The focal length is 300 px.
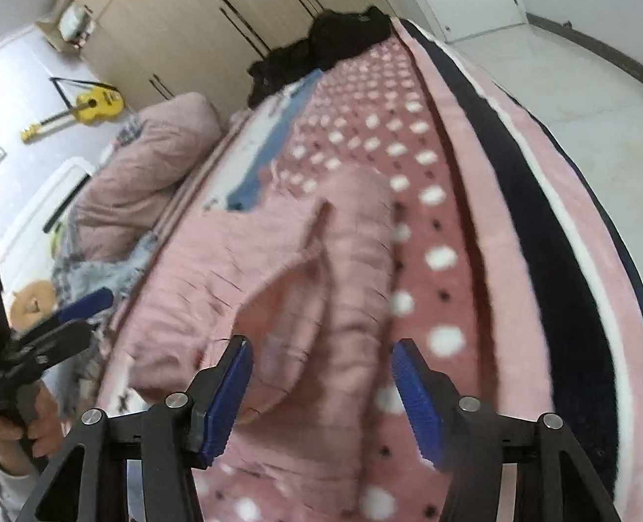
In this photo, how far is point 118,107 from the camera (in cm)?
184.2

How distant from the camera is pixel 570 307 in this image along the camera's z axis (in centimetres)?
11.8

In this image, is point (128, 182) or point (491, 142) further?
point (128, 182)

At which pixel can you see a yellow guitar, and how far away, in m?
[84,108], 1.569 m

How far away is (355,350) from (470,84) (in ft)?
1.220

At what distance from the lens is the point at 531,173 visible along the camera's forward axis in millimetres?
187

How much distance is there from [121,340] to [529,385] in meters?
0.578

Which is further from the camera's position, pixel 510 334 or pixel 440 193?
pixel 440 193

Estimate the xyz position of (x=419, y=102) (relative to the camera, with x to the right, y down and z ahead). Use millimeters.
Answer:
(123, -199, 330)

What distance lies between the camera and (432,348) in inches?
6.08

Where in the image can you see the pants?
[276, 286]

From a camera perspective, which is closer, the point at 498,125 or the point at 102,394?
the point at 498,125

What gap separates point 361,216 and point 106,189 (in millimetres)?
898

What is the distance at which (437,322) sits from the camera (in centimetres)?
16.2

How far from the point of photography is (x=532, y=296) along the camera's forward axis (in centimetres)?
13.6

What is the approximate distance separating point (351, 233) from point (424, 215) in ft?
0.225

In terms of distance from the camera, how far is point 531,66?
112.6cm

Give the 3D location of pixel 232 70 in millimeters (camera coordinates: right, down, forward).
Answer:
(-609, -1313, 1721)

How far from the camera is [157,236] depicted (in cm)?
71.2
